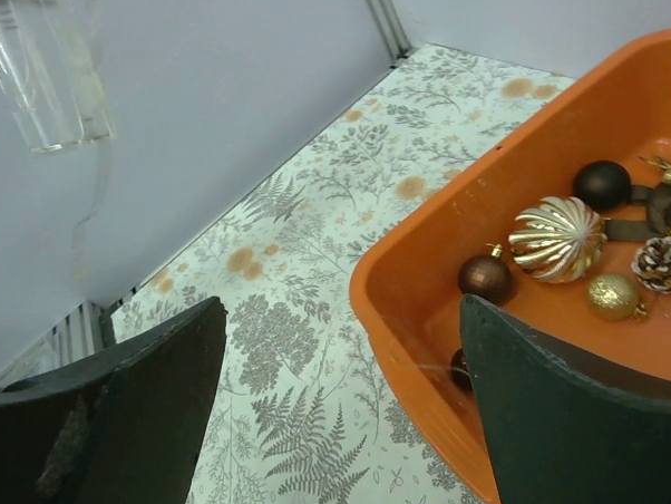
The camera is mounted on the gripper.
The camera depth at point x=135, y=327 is 66.6 cm.
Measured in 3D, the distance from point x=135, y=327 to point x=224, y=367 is 21.7 cm.
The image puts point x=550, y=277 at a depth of 36.5 cm.
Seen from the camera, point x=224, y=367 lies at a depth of 53.1 cm.
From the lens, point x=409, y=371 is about 29.8 cm away.
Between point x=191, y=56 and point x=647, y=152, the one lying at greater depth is point x=191, y=56.
